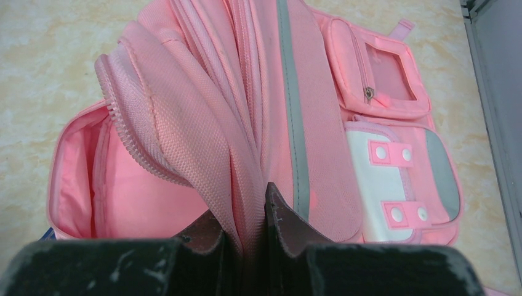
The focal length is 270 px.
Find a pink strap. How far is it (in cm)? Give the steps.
Location: (407, 215)
Endpoints: (406, 201), (406, 228)
Size in the image = 228 - 201 = 27 px
True size ≈ 2.6 cm
Depth = focal length * true size / size in the image = 270 * 2.6 / 27 = 26.0 cm
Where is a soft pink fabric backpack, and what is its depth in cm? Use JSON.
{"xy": [261, 94], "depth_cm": 13.3}
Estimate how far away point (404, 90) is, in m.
0.334
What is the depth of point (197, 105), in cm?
9.7
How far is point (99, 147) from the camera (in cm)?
30.0
